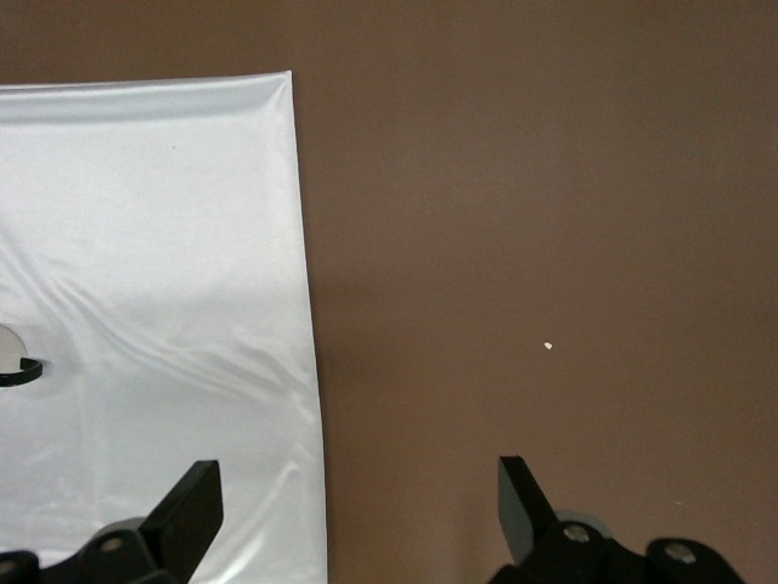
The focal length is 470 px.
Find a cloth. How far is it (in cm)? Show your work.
Location: (154, 280)
Endpoints: (18, 334), (311, 327)
Span in the image = √((311 - 18)² + (334 - 327)²) = 293 px
Real span ≈ 37.0 cm
Depth = focal length · real span / span in the image = 470 · 37.0 / 293 = 59.4 cm
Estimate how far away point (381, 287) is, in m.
0.593
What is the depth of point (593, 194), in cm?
58.2
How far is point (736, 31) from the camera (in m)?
0.559
